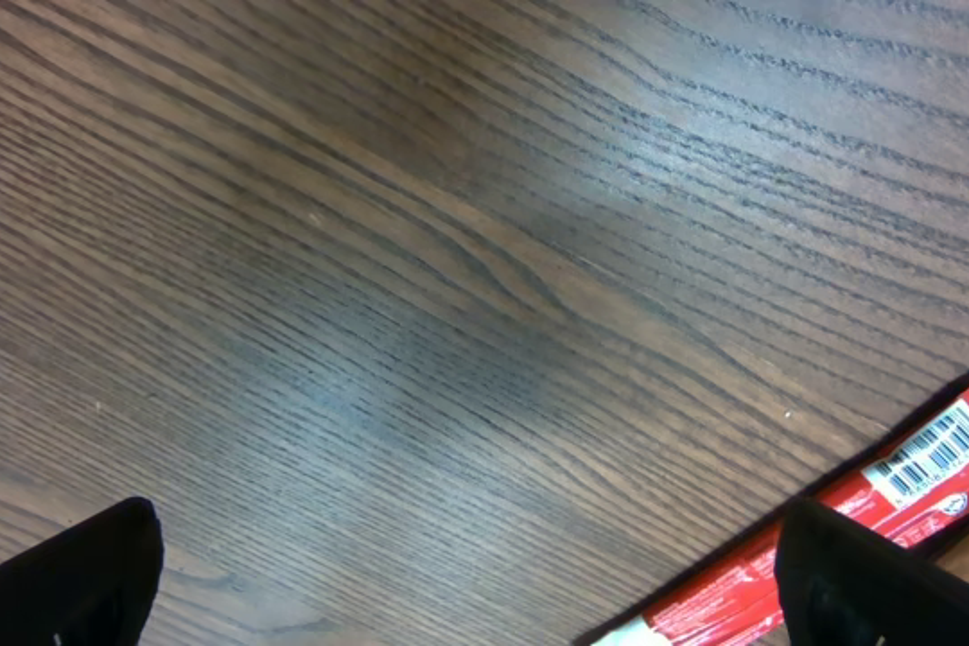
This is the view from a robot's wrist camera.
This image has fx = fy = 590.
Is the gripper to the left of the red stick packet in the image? Yes
